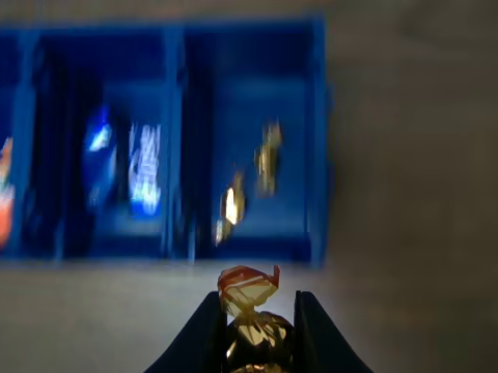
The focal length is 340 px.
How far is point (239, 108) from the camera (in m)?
0.298
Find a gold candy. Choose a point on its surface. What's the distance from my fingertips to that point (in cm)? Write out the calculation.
Where the fingertips would meet: pixel (268, 294), depth: about 9.9 cm
Gold candy: pixel (267, 153), depth: about 29.3 cm
Ahead = object depth - fingertip depth = 29.3 - 9.9 = 19.4 cm
Right of the fingertips: about 0.0 cm
Down from the fingertips: about -6.2 cm
Distance = sqrt(ahead^2 + right^2 + down^2) = sqrt(19.4^2 + 0.0^2 + (-6.2)^2) = 20.4 cm
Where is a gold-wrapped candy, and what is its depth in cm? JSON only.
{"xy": [260, 332], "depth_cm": 8.5}
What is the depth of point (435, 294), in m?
0.279
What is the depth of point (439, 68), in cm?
29.7
